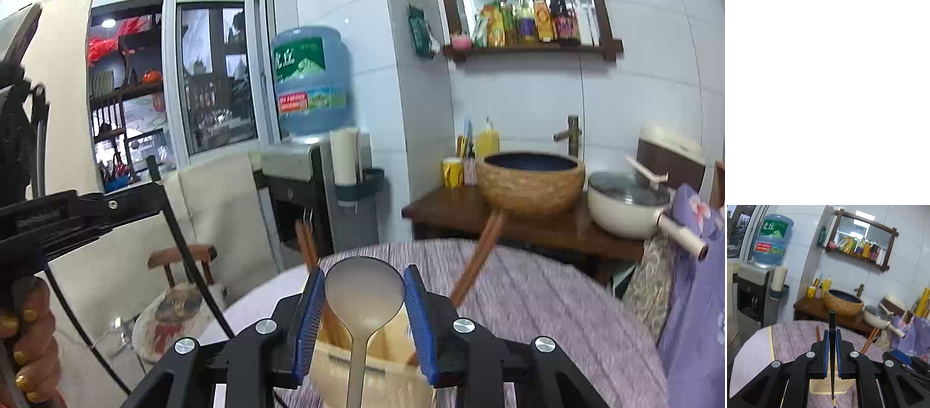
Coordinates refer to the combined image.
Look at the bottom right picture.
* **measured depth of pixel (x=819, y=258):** 120 centimetres
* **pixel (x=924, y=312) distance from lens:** 99 centimetres
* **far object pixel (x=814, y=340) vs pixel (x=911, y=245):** Pixel (x=911, y=245)
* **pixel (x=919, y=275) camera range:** 107 centimetres
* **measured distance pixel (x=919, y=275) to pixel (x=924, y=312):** 48 centimetres
